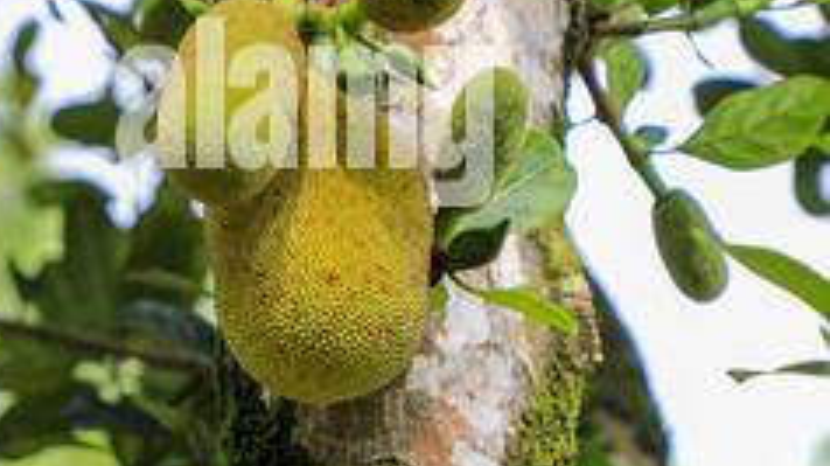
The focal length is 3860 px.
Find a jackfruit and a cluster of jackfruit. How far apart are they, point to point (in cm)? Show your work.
Jackfruit: at (327, 278), depth ≈ 242.7 cm
Cluster of jackfruit: at (295, 211), depth ≈ 245.9 cm
Difference in the image plane ≈ 4.6 cm
Depth difference = 245.9 - 242.7 = 3.2 cm
Straight-line distance = sqrt(difference in the image plane^2 + depth difference^2) = sqrt(4.6^2 + 3.2^2) = 5.6 cm
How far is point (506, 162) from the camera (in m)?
2.565
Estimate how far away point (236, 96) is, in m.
2.403
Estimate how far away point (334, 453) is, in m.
2.618
